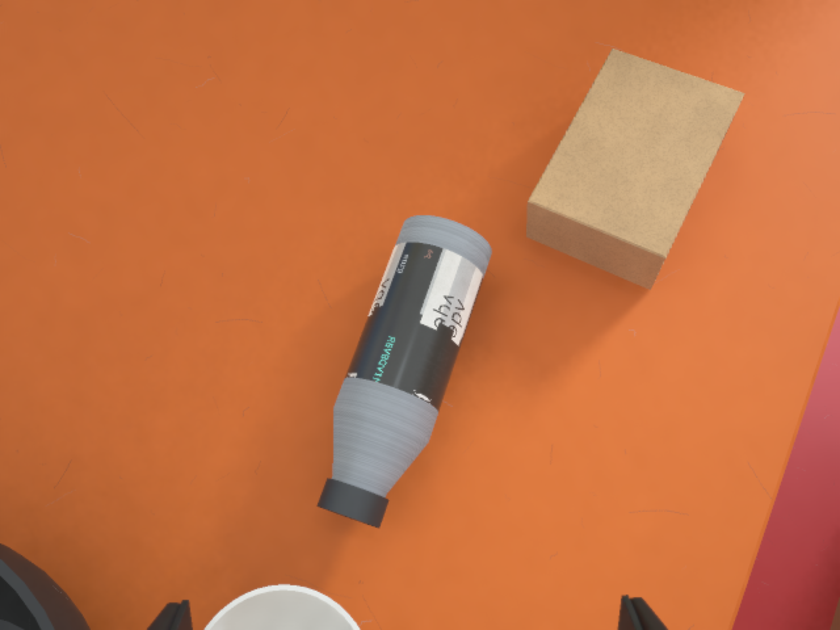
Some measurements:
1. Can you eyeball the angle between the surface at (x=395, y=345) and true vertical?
About 89 degrees.
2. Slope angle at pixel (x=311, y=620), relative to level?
About 57 degrees.
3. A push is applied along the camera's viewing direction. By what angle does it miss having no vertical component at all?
About 68 degrees.
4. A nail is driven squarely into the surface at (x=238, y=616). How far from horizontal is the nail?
About 21 degrees.
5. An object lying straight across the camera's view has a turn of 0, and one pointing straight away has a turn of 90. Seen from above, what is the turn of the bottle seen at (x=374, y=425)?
About 71 degrees.
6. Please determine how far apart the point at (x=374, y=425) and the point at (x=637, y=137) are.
About 19.0 centimeters.
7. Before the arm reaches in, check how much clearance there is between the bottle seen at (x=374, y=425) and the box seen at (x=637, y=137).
About 2.6 centimeters.
